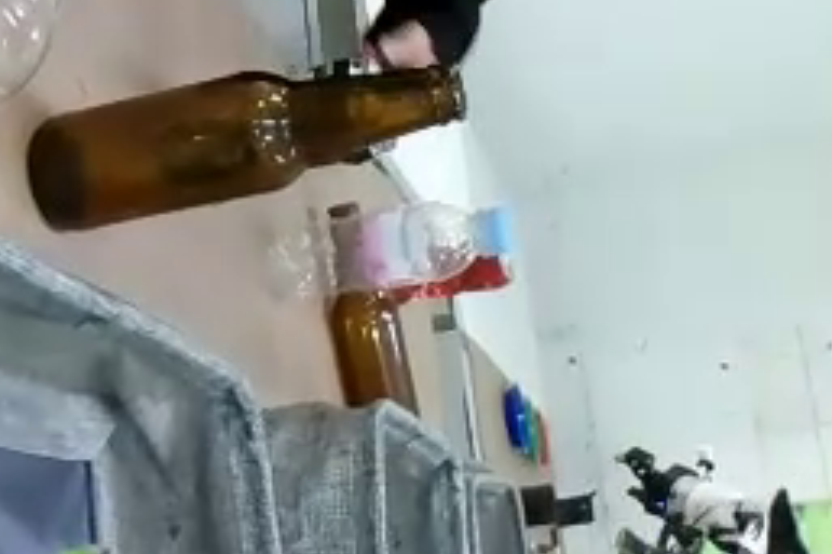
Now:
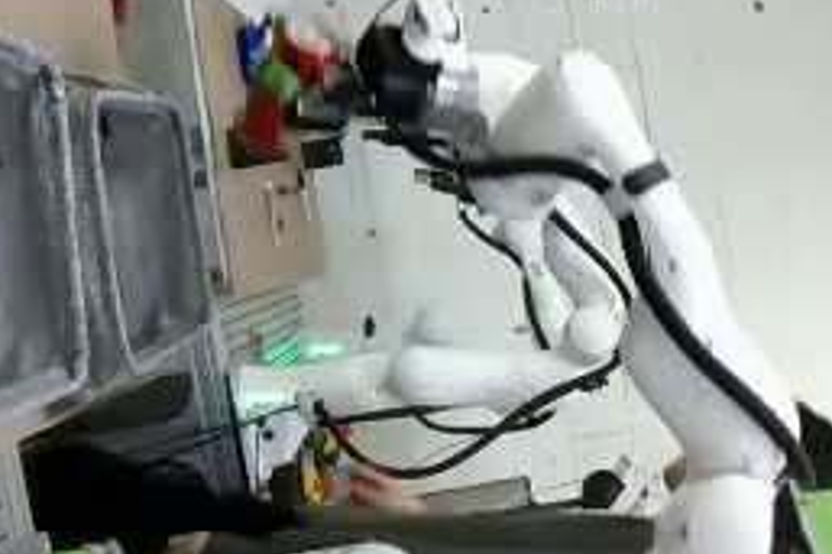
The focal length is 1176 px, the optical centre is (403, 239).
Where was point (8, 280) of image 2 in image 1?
out of view
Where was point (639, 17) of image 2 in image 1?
out of view
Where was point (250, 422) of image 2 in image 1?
out of view
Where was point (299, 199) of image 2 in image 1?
out of view
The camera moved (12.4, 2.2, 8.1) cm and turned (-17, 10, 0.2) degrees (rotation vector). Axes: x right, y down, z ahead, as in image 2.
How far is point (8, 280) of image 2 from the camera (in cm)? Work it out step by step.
In image 1: out of view, so can't triangulate
Depth by eye ≈ 76.6 cm
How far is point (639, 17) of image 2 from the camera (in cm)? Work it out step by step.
In image 1: out of view, so can't triangulate
Depth by eye ≈ 398.5 cm
